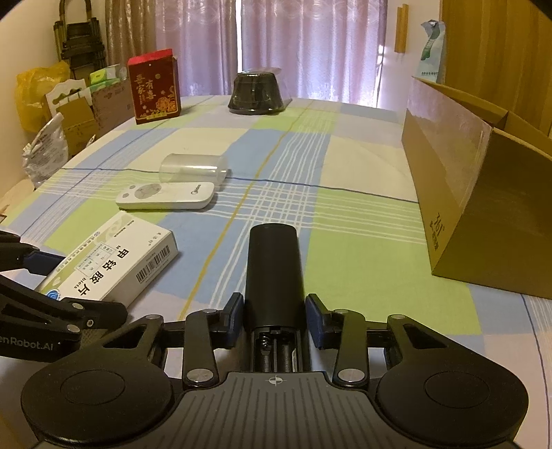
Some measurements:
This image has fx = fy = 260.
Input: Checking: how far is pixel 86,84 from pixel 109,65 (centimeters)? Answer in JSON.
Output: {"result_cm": 50.8}
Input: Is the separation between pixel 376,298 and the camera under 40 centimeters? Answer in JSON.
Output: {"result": true}
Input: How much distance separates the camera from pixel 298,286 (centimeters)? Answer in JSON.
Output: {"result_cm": 14.3}
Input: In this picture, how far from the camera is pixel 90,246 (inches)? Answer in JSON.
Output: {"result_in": 6.8}
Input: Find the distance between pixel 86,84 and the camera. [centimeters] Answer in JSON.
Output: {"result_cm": 102.2}
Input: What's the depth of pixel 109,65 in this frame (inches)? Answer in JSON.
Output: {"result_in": 51.9}
